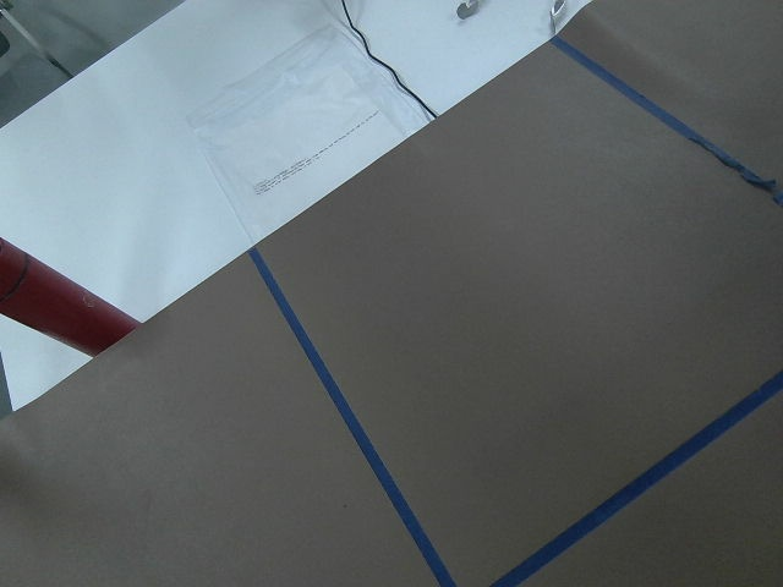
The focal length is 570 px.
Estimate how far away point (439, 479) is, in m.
0.448
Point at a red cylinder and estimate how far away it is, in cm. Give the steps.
Position in the image: (39, 296)
Edges: (40, 330), (70, 280)
Apparent size = sqrt((70 - 40)^2 + (330 - 280)^2) = 58 px
Physical size: about 5.9 cm
Distance from the camera = focal length * physical size / apparent size = 570 * 5.9 / 58 = 58.0 cm
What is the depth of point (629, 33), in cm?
59.5
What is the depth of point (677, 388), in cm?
43.0
